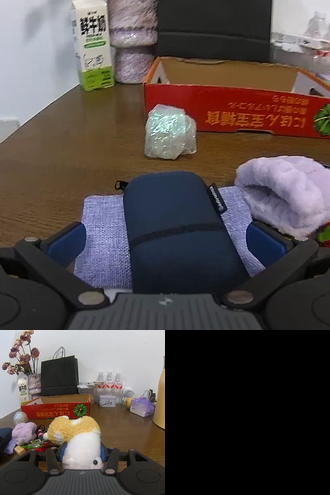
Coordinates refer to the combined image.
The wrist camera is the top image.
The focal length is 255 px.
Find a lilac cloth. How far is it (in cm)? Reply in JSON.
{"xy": [105, 241], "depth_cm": 17.9}
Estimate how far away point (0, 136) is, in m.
0.873
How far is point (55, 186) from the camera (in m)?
0.261
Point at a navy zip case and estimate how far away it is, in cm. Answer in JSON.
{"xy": [175, 227], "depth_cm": 16.2}
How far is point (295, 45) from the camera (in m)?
0.469
